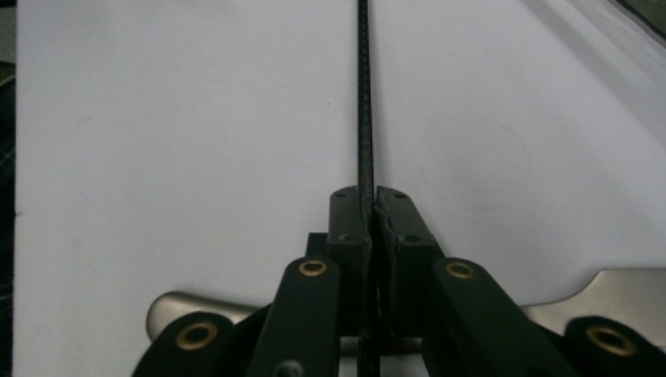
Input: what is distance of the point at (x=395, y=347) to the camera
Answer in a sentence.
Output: Judging by eye, the point at (x=395, y=347) is 79 mm from the camera.
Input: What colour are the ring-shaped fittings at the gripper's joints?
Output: They are a brassy gold colour.
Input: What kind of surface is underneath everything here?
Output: A plain white surface
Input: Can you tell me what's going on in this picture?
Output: A black robotic gripper holds a long, thin dark strip upright in its jaws, with a silvery metal utensil lying behind the gripper on a white surface.
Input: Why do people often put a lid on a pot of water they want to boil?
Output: To trap heat so it boils faster
